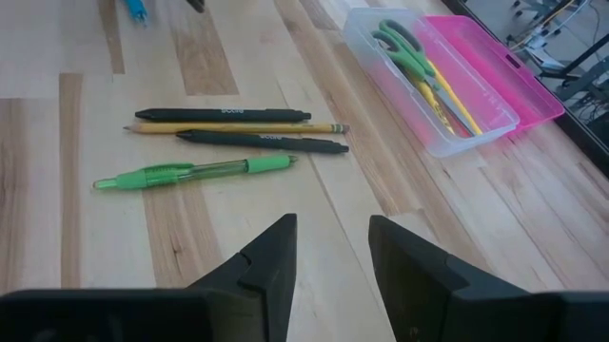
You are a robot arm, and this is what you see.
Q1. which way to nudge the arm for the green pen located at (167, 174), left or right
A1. From what I can see, left.

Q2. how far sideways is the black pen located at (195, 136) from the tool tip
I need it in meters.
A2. Just about 0.095m left.

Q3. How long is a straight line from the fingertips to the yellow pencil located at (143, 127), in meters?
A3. Distance is 0.184m.

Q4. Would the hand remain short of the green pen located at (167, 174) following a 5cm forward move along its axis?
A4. Yep.

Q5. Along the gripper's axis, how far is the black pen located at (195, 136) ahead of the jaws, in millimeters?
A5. Roughly 135mm ahead of the tips.

